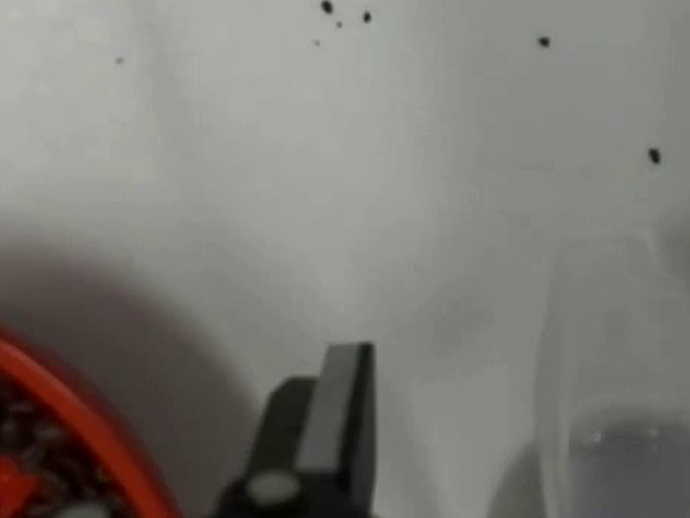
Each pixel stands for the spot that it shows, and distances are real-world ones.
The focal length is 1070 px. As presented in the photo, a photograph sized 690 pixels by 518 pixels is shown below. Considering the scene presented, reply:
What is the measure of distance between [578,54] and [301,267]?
0.08m

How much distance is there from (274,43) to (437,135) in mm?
41

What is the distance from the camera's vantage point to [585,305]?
0.24 m

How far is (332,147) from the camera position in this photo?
24.0cm

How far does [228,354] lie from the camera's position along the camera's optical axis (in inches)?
10.15

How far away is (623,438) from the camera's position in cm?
23.9

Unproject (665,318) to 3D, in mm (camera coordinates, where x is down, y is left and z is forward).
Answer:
(13, -72, 235)

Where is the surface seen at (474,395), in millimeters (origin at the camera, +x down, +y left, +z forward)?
(32, -30, 249)

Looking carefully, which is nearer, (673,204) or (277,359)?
(673,204)

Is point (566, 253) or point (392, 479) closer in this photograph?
point (566, 253)

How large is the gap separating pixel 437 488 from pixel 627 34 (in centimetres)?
11.5

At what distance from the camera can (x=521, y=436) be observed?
0.819ft

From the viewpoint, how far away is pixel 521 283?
0.785ft

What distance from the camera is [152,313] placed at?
25.9cm

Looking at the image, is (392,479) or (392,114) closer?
(392,114)

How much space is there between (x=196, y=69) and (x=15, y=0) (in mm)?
43

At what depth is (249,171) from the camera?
0.804ft

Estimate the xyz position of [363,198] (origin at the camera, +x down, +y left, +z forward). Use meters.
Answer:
(-0.014, -0.004, 0.242)

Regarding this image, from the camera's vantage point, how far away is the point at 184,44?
0.789ft

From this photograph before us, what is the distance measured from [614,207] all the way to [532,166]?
0.066 feet

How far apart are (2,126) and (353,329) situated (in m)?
0.09
